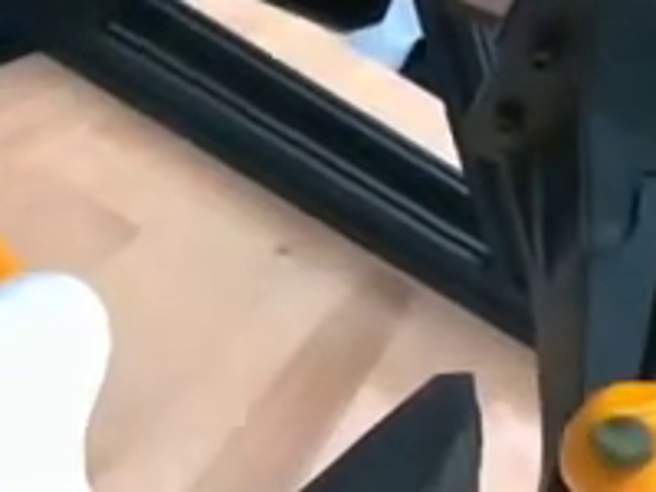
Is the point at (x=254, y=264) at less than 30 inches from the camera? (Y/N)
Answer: Y
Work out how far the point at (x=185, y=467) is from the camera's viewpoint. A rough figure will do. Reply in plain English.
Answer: The distance between the lens and the point at (x=185, y=467) is 12 inches.
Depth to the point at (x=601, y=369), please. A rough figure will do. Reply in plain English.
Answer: Looking through the camera, the point at (x=601, y=369) is about 6 inches away.
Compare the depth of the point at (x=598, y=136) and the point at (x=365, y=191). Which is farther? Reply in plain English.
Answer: Comparing how far the point at (x=598, y=136) and the point at (x=365, y=191) are from the camera, the farther is the point at (x=365, y=191).
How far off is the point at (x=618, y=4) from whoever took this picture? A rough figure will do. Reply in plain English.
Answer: The point at (x=618, y=4) lies at roughly 6 inches from the camera.
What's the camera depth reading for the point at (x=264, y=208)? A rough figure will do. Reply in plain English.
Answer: Along the camera's viewing axis, the point at (x=264, y=208) is 17 inches out.
